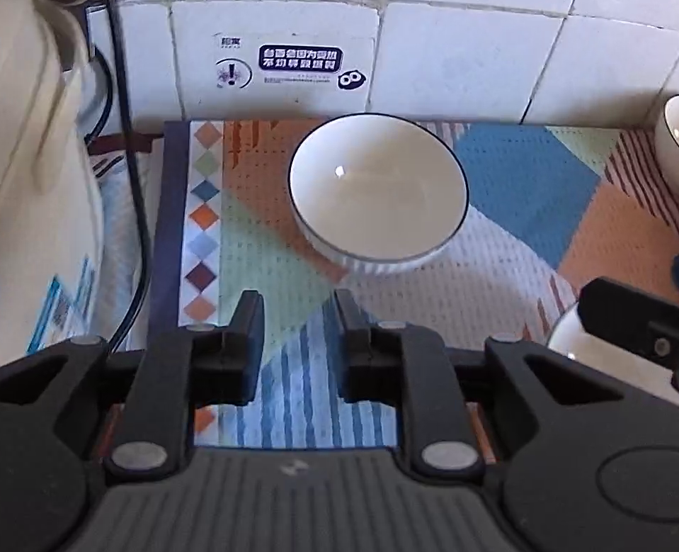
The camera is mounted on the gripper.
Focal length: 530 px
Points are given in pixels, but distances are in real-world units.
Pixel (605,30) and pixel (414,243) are 25.2 cm apart.
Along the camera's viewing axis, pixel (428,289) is 37.4 cm out.
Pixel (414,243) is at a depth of 34.9 cm.
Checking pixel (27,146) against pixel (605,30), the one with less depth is pixel (27,146).
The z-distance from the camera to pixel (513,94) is 43.0 cm.
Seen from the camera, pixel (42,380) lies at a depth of 8.1 cm.
